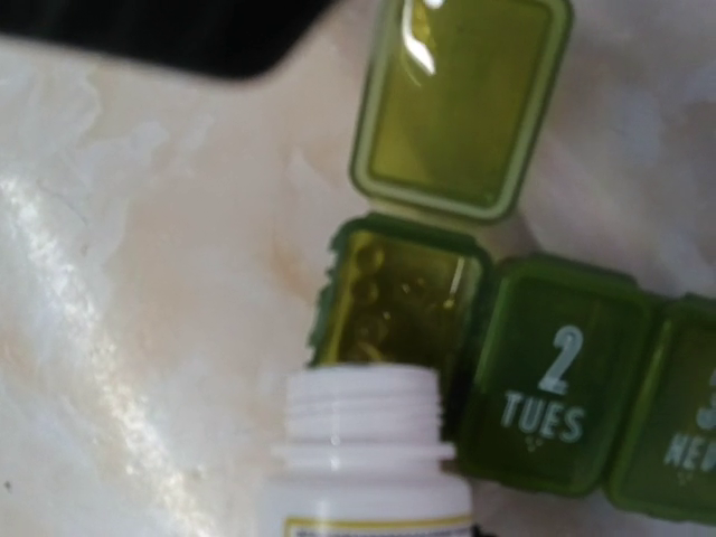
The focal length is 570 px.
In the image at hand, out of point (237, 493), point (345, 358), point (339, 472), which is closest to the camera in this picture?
point (339, 472)

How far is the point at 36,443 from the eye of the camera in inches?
4.94

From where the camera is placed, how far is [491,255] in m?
0.121

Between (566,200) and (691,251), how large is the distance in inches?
1.27

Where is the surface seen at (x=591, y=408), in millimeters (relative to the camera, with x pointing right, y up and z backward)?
(41, -24, -93)

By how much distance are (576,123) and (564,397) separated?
6.2 cm

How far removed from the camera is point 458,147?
3.71 inches

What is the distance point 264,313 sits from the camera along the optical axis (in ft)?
0.404

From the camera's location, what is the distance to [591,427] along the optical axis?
93mm

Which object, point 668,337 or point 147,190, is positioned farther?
point 147,190

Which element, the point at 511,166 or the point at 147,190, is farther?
the point at 147,190

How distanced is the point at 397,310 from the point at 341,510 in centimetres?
4.0

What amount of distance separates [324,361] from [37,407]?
0.076 m

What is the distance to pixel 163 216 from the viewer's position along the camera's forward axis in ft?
0.410

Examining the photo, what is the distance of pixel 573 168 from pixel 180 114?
0.293 feet

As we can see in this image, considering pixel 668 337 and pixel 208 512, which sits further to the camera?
pixel 208 512

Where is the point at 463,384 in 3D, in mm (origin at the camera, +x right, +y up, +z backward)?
(19, -20, -98)

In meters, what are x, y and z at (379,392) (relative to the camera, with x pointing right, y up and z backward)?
(0.004, -0.017, -0.079)

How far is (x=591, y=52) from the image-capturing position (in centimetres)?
12.1

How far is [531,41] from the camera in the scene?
0.283ft

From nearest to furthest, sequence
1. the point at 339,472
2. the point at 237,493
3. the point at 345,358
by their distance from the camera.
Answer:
the point at 339,472, the point at 345,358, the point at 237,493

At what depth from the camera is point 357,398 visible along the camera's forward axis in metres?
0.079

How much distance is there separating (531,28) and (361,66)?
4.7cm
